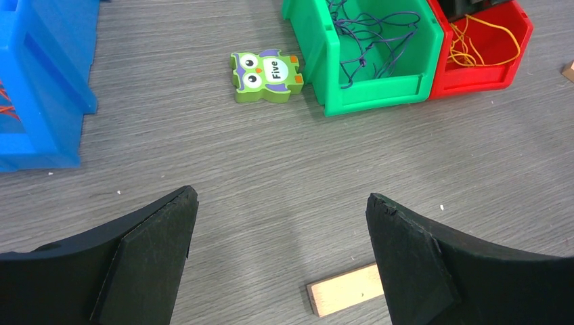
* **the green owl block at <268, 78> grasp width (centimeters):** 6.9
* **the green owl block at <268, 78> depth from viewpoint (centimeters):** 29.0
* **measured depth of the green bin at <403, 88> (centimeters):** 29.4
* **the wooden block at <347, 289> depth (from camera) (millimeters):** 238
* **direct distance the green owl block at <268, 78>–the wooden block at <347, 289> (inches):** 8.1
